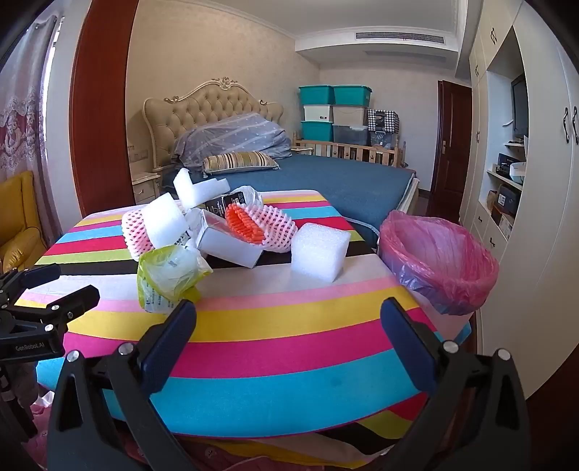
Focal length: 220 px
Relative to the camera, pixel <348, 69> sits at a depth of 3.28 meters.
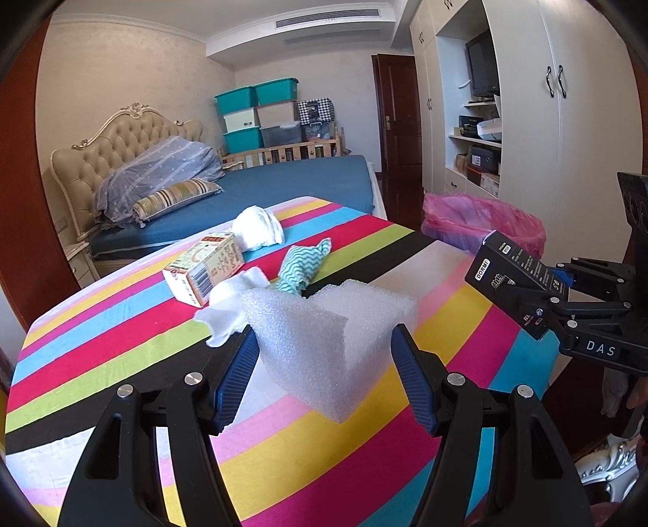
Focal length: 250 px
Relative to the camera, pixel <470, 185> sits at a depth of 1.42 meters.
